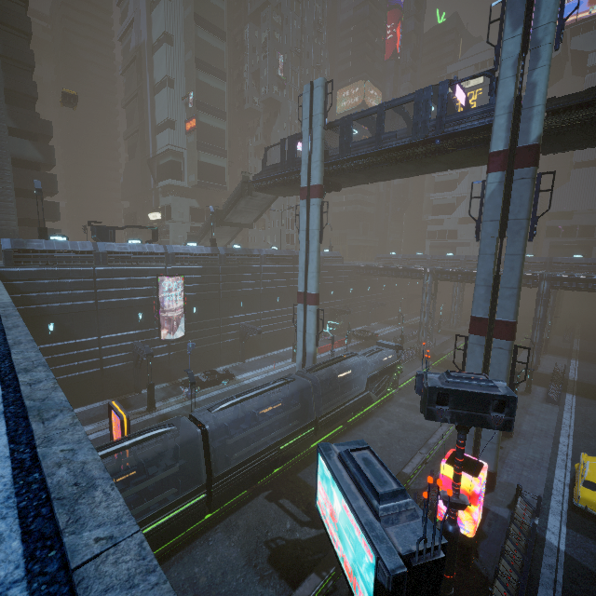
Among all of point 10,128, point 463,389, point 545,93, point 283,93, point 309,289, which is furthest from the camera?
point 283,93

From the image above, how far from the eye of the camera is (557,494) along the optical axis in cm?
1739

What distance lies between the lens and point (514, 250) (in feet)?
51.8

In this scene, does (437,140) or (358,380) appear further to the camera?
(358,380)

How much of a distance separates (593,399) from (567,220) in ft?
167

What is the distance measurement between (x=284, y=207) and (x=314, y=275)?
1468 inches

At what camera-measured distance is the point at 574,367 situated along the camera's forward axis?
3847cm

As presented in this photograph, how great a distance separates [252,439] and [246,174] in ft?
87.7

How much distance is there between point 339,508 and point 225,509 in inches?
585

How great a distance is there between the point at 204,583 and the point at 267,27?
73598 millimetres

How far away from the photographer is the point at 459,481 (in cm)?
1045

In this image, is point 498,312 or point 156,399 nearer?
point 498,312

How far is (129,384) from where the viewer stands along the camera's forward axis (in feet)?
93.2

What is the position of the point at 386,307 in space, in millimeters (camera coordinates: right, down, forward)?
(18918, 2102, 64062)

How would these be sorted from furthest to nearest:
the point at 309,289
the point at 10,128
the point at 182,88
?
the point at 182,88
the point at 10,128
the point at 309,289

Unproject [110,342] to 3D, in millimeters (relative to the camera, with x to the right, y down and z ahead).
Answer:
(-16756, 3950, 26609)

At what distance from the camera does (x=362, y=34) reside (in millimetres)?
74188

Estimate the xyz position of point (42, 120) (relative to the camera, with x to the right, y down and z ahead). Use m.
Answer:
(-27.45, -19.05, 32.00)

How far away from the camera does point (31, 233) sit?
32.4m

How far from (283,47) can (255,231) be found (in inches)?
1351

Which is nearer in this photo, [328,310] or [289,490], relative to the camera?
[289,490]

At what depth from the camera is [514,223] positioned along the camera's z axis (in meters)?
15.6

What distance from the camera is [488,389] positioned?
9602mm
